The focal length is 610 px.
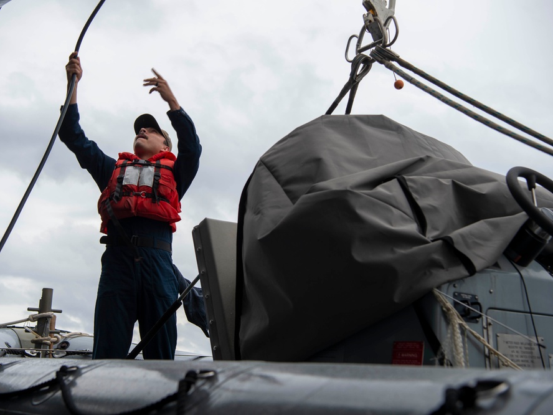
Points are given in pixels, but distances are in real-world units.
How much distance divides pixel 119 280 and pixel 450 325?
165 centimetres

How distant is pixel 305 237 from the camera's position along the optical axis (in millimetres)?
1401

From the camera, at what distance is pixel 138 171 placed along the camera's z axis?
2.78 m

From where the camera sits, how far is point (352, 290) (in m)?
1.35

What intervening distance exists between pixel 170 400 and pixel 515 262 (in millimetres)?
930

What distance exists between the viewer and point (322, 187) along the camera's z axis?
144cm

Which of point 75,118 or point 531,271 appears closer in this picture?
point 531,271

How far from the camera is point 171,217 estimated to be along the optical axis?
9.00 ft

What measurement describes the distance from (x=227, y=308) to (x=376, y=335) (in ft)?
2.09

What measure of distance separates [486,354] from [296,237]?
0.49 m

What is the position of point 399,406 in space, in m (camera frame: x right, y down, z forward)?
(0.15, 0.25, 0.76)

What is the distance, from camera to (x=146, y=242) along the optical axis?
105 inches

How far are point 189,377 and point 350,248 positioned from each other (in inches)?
18.8

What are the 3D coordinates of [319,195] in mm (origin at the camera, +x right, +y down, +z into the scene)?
(99, -28, 1400)

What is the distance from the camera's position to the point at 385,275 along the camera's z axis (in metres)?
1.32

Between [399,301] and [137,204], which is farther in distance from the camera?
[137,204]

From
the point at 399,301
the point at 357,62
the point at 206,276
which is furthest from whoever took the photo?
the point at 357,62

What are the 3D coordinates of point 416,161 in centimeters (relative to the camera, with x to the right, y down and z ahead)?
(38, -12, 165)

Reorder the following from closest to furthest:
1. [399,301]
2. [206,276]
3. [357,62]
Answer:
[399,301], [206,276], [357,62]

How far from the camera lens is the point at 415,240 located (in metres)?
1.36

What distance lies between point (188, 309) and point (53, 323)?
8.53 ft

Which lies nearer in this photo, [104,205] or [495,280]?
[495,280]

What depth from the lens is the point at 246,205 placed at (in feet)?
5.79
